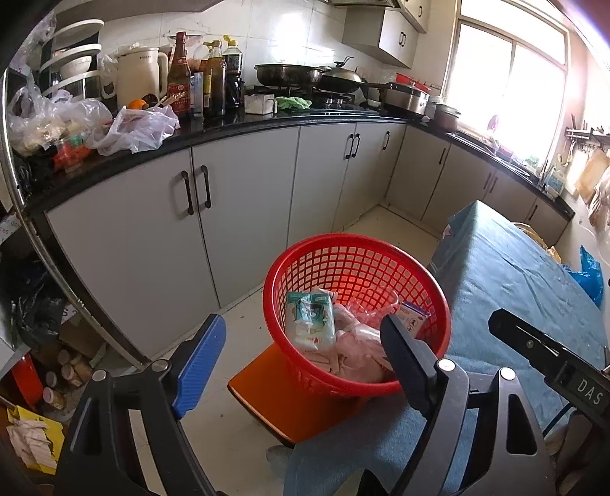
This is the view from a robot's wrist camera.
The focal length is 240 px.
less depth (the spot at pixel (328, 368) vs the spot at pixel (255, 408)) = the spot at pixel (328, 368)
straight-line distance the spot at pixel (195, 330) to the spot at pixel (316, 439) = 82.0 cm
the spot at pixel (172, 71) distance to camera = 42.8 cm
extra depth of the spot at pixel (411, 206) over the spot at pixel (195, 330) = 82.3 cm
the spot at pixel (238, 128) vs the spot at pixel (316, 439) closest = the spot at pixel (316, 439)
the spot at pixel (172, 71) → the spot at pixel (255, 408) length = 80.3 cm
